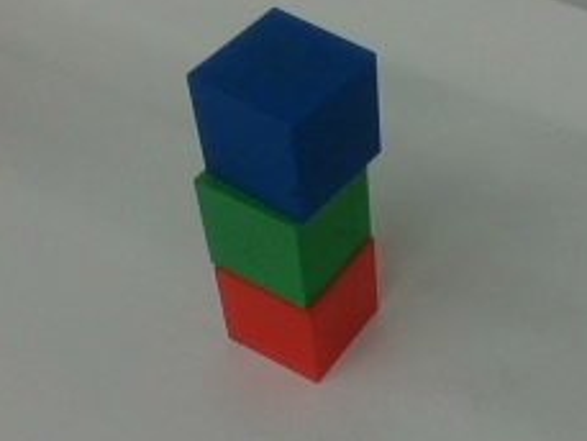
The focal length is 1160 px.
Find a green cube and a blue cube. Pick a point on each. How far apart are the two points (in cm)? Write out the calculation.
Green cube: pixel (283, 252), depth ≈ 44.8 cm
Blue cube: pixel (283, 91), depth ≈ 41.4 cm
Gap across the image ≈ 5.8 cm
Depth gap = 44.8 - 41.4 = 3.4 cm
Total distance = sqrt(gap across the image^2 + depth gap^2) = sqrt(5.8^2 + 3.4^2) = 6.7 cm
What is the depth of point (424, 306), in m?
0.535
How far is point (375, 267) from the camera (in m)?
0.506
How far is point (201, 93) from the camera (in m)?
0.423
